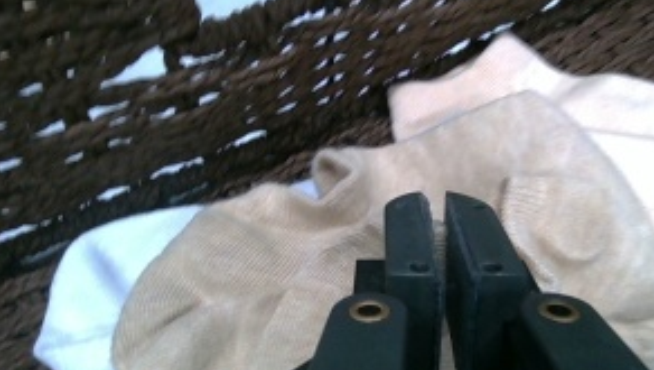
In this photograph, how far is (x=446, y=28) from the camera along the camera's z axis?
184 mm

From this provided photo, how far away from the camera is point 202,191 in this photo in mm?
187

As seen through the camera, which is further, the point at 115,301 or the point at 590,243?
the point at 115,301

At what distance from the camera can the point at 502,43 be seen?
0.650 feet

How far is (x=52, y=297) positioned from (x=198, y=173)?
0.198 feet

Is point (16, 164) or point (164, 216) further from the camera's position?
point (164, 216)

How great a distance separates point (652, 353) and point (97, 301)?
16.4cm

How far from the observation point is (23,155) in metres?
0.144

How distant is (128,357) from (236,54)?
89 mm

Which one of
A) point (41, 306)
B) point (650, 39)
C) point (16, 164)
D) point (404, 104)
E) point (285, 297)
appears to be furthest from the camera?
point (650, 39)

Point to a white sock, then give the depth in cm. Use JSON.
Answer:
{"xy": [88, 317], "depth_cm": 14.9}

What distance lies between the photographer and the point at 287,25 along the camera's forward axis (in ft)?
0.500

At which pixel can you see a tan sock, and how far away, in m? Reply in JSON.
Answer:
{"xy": [243, 263], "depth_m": 0.139}

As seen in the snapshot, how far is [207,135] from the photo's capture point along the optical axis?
0.172 m

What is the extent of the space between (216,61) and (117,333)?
8.0cm

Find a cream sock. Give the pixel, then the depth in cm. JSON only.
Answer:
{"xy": [637, 128], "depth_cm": 17.2}

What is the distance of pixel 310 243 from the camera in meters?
0.136

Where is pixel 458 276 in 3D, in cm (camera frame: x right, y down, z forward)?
(2.4, 1.7, 8.5)

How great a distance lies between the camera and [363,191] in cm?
15.4

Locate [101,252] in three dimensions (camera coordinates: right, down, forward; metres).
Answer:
(-0.070, 0.021, 0.160)
